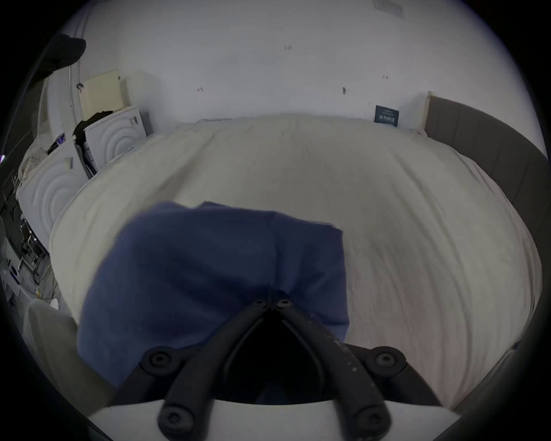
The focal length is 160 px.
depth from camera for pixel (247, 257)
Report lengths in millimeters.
Approximately 120 millimeters.

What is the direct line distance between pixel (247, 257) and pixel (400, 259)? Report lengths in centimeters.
I get 14.0 centimeters.

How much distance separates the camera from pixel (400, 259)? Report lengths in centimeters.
It's about 12.3 centimeters away.

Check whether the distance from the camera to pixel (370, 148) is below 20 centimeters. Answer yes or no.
No.

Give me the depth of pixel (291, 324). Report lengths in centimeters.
About 7.0 centimeters.

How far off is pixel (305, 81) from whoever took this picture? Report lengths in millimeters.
755 millimeters or so.

